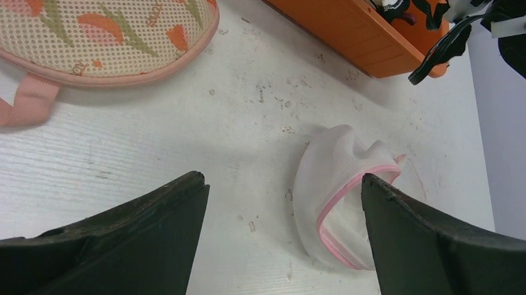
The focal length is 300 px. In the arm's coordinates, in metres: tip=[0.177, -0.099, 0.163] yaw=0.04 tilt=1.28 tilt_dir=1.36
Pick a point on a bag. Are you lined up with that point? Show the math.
Bag: pixel (109, 30)
Going straight down, the gripper lands at: (174, 203)
Offset right in the image ≈ -0.078 m
Offset up in the image ≈ 0.115 m
Image right, in the arm's axes = (cos(yaw), sin(yaw)) = (cos(0.04), sin(0.04)) = (0.999, 0.040)
Image up, in the arm's axes = (-sin(yaw), cos(yaw)) = (-0.040, 0.999)
Move = offset right × image right + offset up × image up = -0.078 × (0.999, 0.040) + 0.115 × (-0.040, 0.999) = (-0.083, 0.112) m
New position = tip + move = (0.177, -0.099) + (-0.083, 0.112) = (0.094, 0.013) m
Length of the move = √((-0.083)² + 0.112²) = 0.139 m
Lined up (within 0.02 m)? 0.139 ≥ 0.02, so no
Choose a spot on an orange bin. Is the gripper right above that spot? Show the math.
Orange bin: pixel (385, 47)
Going straight down, the gripper lands at: (174, 203)
Offset right in the image ≈ 0.219 m
Offset up in the image ≈ 0.215 m
Image right, in the arm's axes = (cos(yaw), sin(yaw)) = (cos(0.04), sin(0.04)) = (0.999, 0.040)
Image up, in the arm's axes = (-sin(yaw), cos(yaw)) = (-0.040, 0.999)
Move = offset right × image right + offset up × image up = 0.219 × (0.999, 0.040) + 0.215 × (-0.040, 0.999) = (0.210, 0.224) m
New position = tip + move = (0.177, -0.099) + (0.210, 0.224) = (0.387, 0.125) m
Length of the move = √(0.210² + 0.224²) = 0.307 m
Lined up (within 0.02 m)? 0.307 ≥ 0.02, so no
